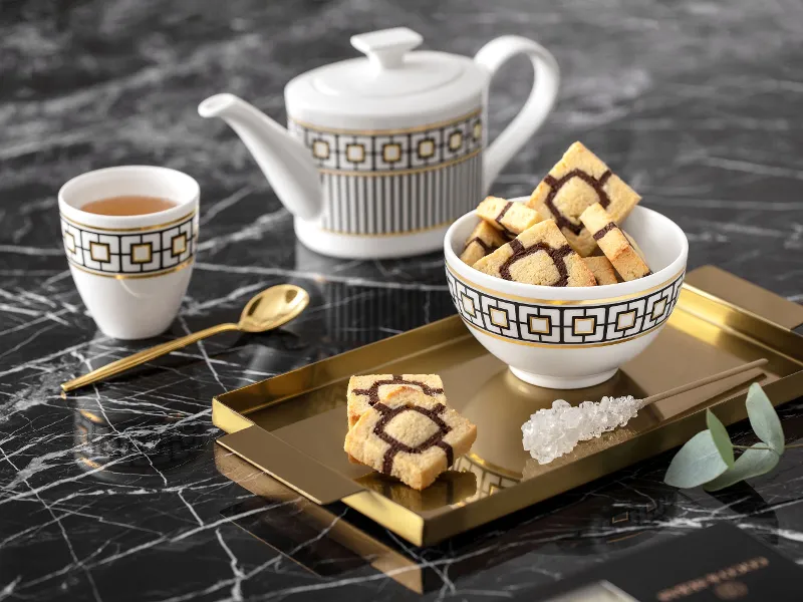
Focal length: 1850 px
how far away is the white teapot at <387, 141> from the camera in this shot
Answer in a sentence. The camera sees the white teapot at <387, 141> at a depth of 108.9 cm.
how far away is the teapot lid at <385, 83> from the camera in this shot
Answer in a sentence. The camera sees the teapot lid at <385, 83> at a depth of 110.1 cm.
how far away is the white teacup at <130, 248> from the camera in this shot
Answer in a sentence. The camera sees the white teacup at <130, 248> at a depth of 99.5 cm.
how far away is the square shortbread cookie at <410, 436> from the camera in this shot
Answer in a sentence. The camera sees the square shortbread cookie at <410, 436> at a depth of 88.2 cm.
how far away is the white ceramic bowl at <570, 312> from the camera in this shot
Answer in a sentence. The camera sees the white ceramic bowl at <570, 312> at a depth of 90.8 cm.
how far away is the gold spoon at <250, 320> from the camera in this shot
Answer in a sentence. The camera sees the gold spoon at <250, 320> at a depth of 104.9 cm.
